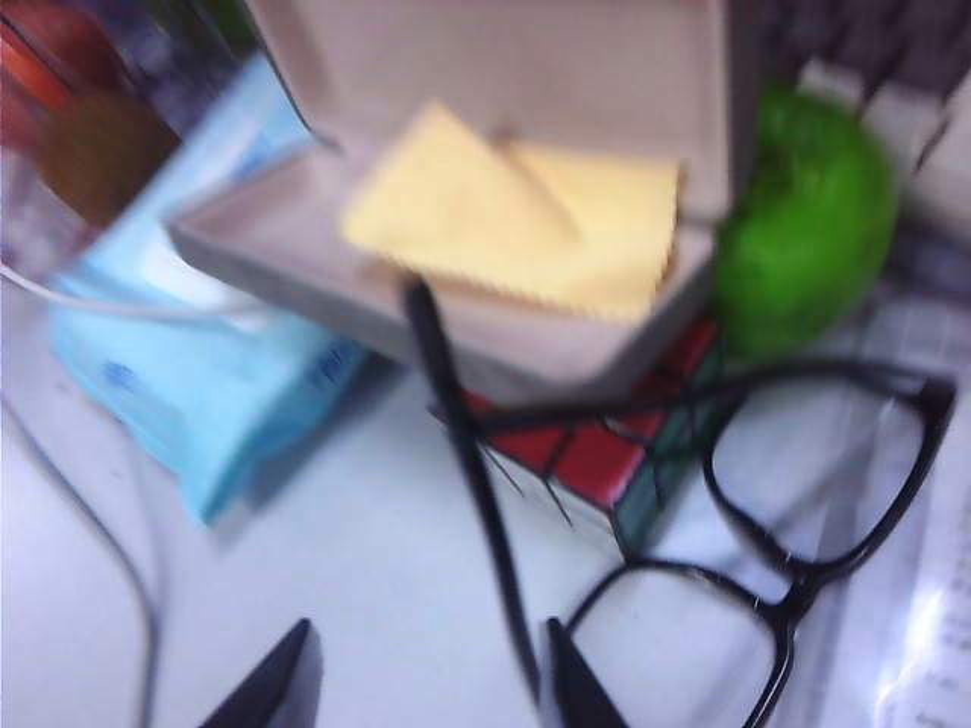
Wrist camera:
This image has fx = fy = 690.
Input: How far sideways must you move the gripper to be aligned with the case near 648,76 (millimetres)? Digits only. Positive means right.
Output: +41
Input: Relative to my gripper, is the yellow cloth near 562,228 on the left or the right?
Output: right
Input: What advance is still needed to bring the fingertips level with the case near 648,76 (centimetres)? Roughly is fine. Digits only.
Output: 10
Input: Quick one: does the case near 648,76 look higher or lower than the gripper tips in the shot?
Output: Higher
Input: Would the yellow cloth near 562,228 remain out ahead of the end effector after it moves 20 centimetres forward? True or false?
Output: False
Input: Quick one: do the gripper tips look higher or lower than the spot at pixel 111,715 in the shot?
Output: Higher
